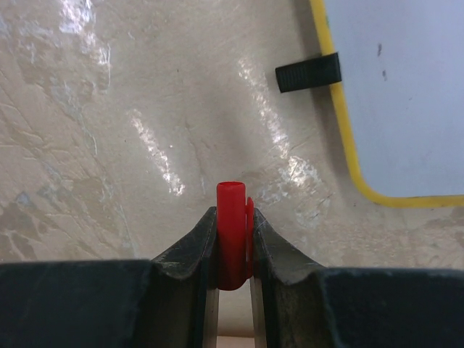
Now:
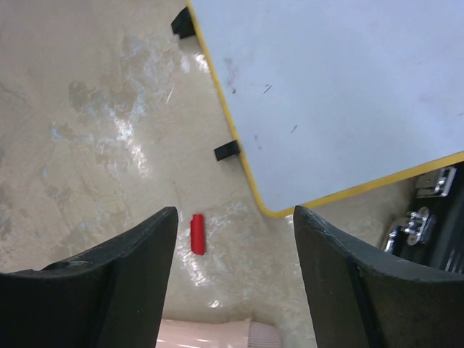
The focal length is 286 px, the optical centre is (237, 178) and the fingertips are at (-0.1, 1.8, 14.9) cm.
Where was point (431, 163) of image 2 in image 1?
out of view
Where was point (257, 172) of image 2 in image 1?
[360, 123]
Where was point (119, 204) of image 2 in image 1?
[88, 164]
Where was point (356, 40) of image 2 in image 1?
out of view
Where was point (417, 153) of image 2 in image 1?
out of view
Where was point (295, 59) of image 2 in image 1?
out of view
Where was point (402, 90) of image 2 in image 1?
out of view
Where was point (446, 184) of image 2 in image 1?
out of view
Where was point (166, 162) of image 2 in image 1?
[170, 85]
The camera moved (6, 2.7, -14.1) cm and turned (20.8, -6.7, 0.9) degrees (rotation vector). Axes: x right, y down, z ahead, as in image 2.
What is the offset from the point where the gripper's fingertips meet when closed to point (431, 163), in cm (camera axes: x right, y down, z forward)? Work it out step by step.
Same point in image 1: out of view, so can't triangulate
Depth: about 18.3 cm
Right of the camera: about 12.6 cm
Down from the camera: about -1.0 cm
From the fingertips = (right, down, depth) - fingertips = (12.6, -1.0, 18.3) - (-0.1, 1.8, 14.9) = (12.7, -2.8, 3.4) cm
Would closing now pinch that exact spot? no
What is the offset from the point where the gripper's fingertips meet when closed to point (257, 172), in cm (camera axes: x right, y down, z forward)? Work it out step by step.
Same point in image 1: (360, 123)
Lens distortion: small
With the camera's turn undone = (360, 123) rotated by (-20.8, 6.7, -0.9) degrees = (401, 226)
Shift in x = 401 - 257 = 144 px
Pixels from centre = 401 - 237 = 164 px
Depth = (focal length * move right - pixels from centre * move ahead) / shift = (286 * 6 - 164 * (-14.1)) / 144 = (1716 - (-2312.4)) / 144 = 4028.4 / 144 = 28.0 cm
Right of the camera = (x - centre x) * depth / focal length = (257 - 237) * 28.0 / 286 = 2.0 cm
Down from the camera = (y - centre y) * depth / focal length = (172 - 178) * 28.0 / 286 = -0.6 cm
From the fingertips = (right, down, depth) - fingertips = (2.0, -0.6, 28.0) - (-0.1, 1.8, 14.9) = (2.1, -2.4, 13.1) cm
Would closing now pinch that exact spot? no
